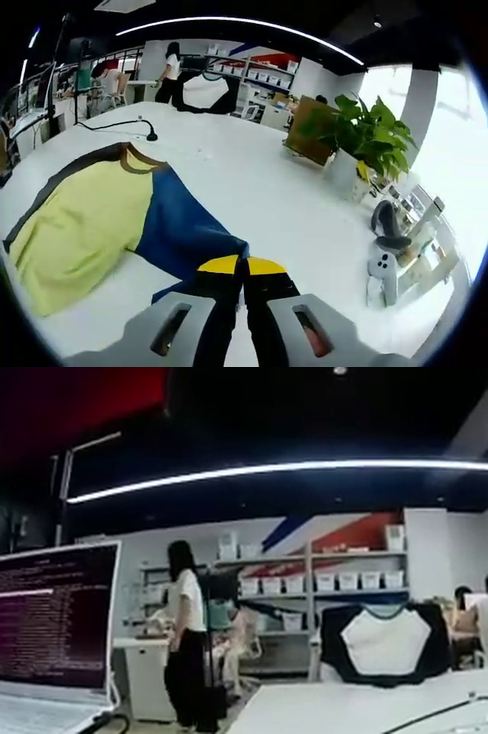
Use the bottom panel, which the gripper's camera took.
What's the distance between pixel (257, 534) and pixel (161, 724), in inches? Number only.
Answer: 133.7
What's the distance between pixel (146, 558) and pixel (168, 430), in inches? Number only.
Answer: 116.9
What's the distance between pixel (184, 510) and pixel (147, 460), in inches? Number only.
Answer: 68.8
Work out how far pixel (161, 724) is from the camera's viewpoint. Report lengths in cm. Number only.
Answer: 321.1
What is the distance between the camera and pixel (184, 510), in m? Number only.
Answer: 6.055
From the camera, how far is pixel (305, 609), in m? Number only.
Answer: 5.166
